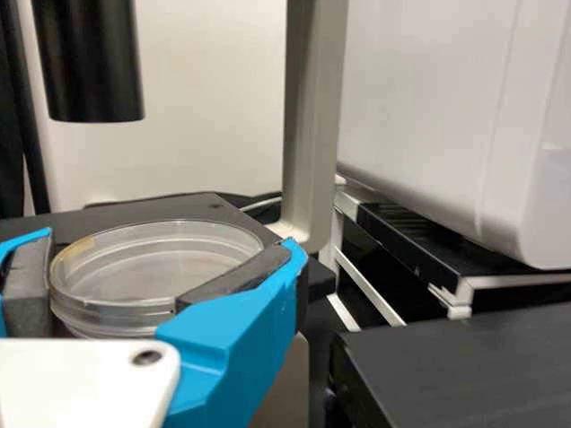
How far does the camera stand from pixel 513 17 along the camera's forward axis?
24.6cm

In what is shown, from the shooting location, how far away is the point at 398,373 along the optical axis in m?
0.18

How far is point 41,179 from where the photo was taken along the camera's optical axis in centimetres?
105.3

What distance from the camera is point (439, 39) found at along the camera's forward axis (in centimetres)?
31.6

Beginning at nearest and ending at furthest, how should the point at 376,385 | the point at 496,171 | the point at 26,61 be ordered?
the point at 376,385 < the point at 496,171 < the point at 26,61

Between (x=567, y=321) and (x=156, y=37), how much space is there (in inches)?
42.77

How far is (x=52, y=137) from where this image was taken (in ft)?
3.46

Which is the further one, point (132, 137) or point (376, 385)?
point (132, 137)

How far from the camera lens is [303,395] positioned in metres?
0.30

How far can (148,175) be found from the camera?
115.5 cm

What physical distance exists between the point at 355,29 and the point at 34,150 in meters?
0.91

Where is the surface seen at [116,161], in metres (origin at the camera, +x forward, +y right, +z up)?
(1.119, -0.468, 0.144)

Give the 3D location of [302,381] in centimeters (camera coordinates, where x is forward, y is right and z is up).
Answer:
(29.3, 1.2, -12.1)

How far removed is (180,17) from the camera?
3.438 feet

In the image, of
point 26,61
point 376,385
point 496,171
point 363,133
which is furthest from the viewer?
point 26,61

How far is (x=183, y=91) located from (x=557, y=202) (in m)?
1.02

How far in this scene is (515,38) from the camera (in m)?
0.25

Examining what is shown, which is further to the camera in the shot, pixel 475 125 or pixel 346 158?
pixel 346 158

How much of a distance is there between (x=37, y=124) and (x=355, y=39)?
0.91m

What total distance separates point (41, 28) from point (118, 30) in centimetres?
3.3

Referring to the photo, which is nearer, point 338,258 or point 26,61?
point 338,258

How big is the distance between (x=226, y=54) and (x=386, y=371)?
107.5 cm

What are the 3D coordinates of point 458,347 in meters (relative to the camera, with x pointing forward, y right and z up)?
(0.205, 0.087, -0.067)
